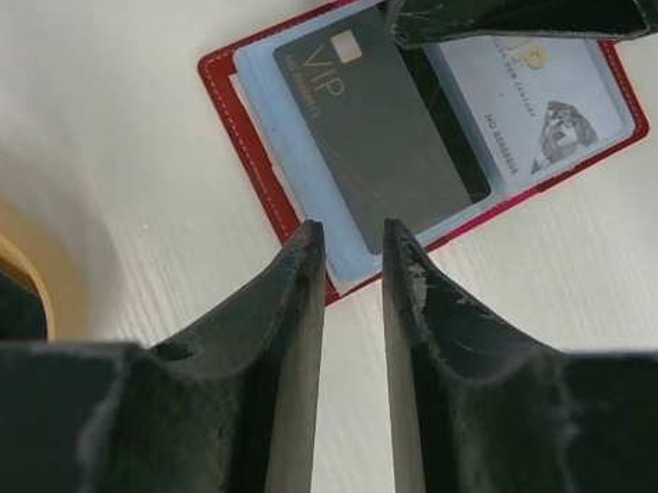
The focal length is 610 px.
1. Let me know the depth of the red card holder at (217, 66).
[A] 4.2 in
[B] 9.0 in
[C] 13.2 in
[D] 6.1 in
[B]
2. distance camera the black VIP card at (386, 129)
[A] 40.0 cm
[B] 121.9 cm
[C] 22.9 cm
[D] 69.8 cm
[C]
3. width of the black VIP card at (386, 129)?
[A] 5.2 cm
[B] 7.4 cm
[A]
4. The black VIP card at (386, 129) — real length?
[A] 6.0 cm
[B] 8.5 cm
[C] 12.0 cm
[B]
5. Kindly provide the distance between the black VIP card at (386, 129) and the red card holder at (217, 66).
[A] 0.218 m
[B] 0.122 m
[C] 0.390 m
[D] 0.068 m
[D]
